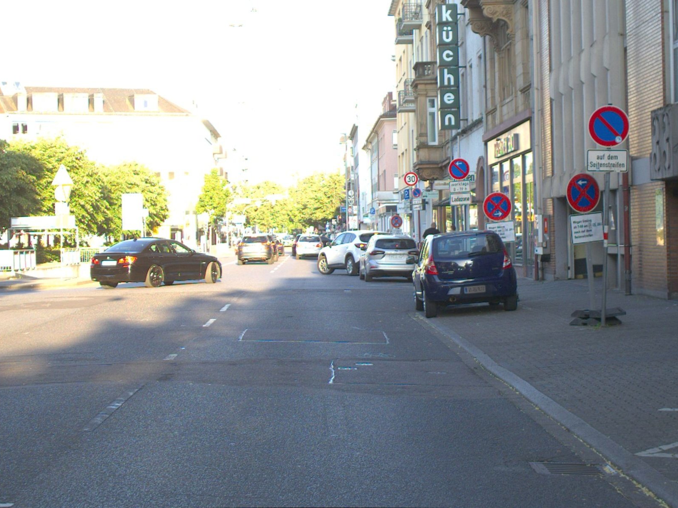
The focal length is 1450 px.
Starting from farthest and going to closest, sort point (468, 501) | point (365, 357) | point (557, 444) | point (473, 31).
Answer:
point (473, 31) → point (365, 357) → point (557, 444) → point (468, 501)

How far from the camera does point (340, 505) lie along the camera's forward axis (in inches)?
329

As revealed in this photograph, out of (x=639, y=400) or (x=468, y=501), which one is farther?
(x=639, y=400)

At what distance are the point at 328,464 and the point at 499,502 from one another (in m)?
1.54

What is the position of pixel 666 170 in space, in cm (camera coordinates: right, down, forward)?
(565, -143, 2517)

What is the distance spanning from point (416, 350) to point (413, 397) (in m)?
5.36

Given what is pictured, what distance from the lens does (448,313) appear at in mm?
26211

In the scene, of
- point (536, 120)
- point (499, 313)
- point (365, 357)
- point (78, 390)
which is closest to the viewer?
point (78, 390)

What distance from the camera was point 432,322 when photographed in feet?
84.3

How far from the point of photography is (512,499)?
873 cm

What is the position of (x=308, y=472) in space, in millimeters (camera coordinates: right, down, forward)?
(-196, 1409, 9408)

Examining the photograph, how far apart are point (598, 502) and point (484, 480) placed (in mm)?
897

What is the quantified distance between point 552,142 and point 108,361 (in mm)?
22896

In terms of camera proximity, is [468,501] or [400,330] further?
[400,330]

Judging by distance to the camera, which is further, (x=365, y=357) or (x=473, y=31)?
(x=473, y=31)

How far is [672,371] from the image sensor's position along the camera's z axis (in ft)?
49.7

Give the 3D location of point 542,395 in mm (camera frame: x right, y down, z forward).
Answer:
(1955, 1348, 13984)

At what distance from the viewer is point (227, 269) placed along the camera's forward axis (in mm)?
45062

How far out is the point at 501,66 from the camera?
162 feet

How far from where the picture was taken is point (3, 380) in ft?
51.4

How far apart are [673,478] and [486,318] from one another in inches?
630

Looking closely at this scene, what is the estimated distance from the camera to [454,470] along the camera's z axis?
970cm

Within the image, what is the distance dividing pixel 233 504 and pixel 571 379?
7.66m
